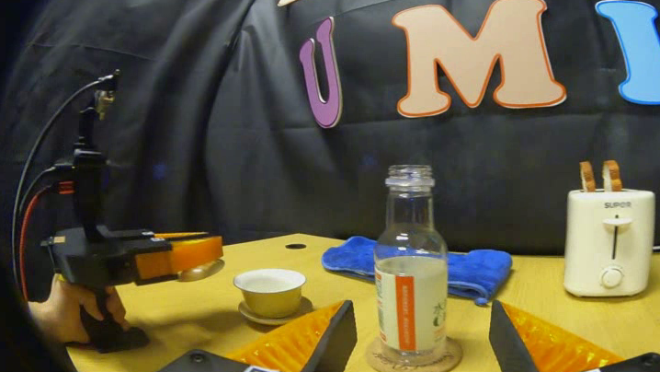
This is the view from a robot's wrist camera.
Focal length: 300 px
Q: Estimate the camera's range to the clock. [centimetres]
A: I don't see a clock.
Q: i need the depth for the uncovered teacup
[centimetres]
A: 30.6 centimeters from the camera.
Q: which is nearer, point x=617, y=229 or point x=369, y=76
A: Looks like point x=617, y=229.
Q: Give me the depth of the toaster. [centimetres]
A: Approximately 23.8 centimeters.
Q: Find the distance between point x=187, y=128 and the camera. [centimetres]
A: Approximately 93.2 centimeters.
